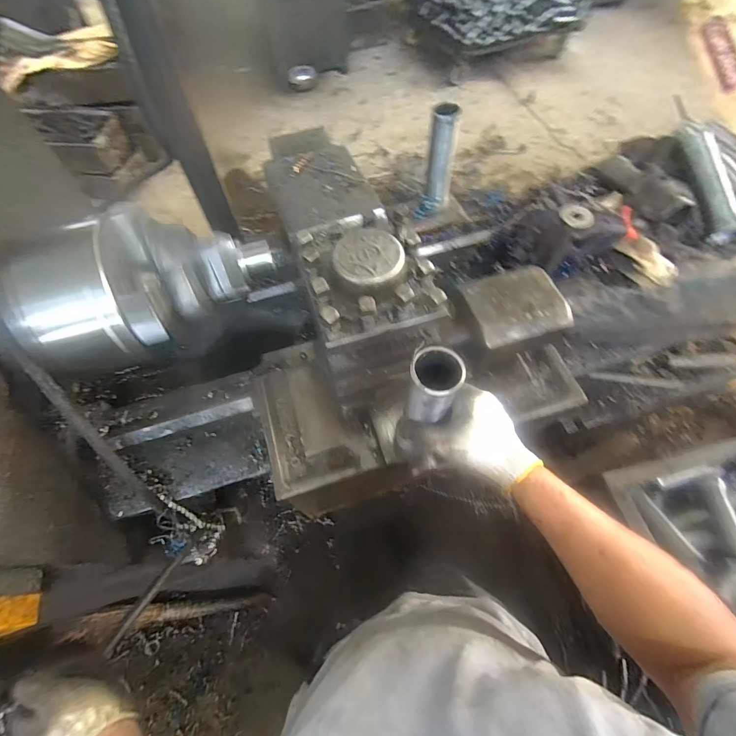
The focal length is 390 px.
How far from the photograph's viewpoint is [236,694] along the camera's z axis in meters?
1.113

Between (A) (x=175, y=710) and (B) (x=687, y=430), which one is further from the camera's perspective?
(B) (x=687, y=430)

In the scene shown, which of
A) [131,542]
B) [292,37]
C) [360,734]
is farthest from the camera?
[292,37]

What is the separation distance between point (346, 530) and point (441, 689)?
109.5 cm

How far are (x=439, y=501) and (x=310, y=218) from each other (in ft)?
3.421

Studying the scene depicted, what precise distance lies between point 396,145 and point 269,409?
2.055 meters

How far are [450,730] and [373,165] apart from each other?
227.5 cm

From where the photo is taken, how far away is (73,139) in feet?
6.200

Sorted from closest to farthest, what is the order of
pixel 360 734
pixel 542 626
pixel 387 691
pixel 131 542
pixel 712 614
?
pixel 360 734 → pixel 387 691 → pixel 712 614 → pixel 131 542 → pixel 542 626

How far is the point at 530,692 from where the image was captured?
0.250m

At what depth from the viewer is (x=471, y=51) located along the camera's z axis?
222.3 cm

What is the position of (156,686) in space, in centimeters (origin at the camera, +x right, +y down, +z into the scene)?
(-59.9, 89.7, 110.7)

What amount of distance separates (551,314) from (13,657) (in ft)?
4.219

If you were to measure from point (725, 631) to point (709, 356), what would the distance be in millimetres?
860

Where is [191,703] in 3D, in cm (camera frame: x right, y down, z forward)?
(-48.5, 91.6, 107.8)

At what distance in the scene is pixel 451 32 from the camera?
220.0 centimetres

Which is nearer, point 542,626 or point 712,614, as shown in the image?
point 712,614

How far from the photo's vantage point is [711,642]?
0.313m

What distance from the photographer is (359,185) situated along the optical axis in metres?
0.722

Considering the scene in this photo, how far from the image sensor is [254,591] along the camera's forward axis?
122.3 cm

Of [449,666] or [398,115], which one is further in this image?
[398,115]

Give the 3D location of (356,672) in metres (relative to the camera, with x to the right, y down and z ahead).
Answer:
(-0.009, 0.247, 0.322)

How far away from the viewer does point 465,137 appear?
2323 mm
